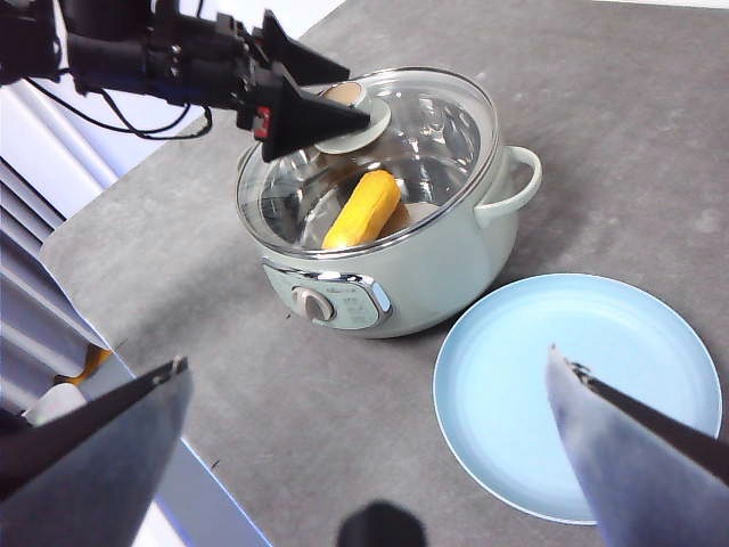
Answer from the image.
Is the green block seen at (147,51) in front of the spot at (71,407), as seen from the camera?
I don't see any green block in this image.

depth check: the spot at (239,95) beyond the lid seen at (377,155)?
No.

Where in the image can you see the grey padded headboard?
I can't see the grey padded headboard here.

